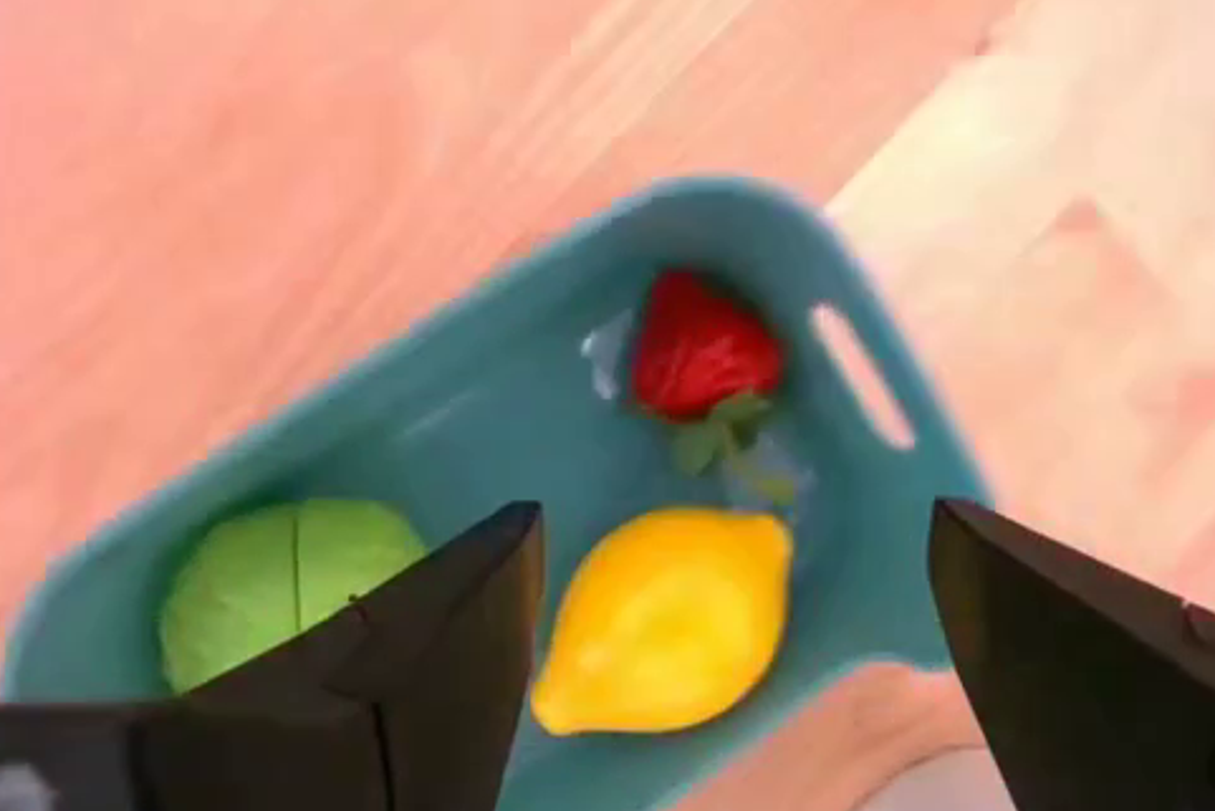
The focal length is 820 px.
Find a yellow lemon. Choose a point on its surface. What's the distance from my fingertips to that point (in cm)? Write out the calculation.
Where the fingertips would meet: at (736, 534), depth ≈ 10.9 cm
Yellow lemon: at (670, 620), depth ≈ 15.6 cm
Forward = object depth − fingertip depth = 15.6 − 10.9 = 4.7 cm
Right of the fingertips ≈ -0.8 cm
Down from the fingertips ≈ 2.5 cm
Straight-line distance = √(forward² + right² + down²) = √(4.7² + (-0.8)² + 2.5²) = 5.4 cm
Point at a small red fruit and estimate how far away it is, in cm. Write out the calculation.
Pixel: (711, 360)
Opposite edges: (639, 332), (778, 378)
Size in pixels = √((778 − 639)² + (378 − 332)²) = 146 px
Real size ≈ 3.1 cm
Distance = focal length × real size / size in pixels = 820 × 3.1 / 146 = 17.4 cm
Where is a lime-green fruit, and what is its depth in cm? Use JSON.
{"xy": [289, 557], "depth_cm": 14.9}
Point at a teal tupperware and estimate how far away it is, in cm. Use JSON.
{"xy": [481, 415], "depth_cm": 18.5}
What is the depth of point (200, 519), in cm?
15.2
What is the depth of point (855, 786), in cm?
21.0
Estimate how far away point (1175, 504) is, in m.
0.222
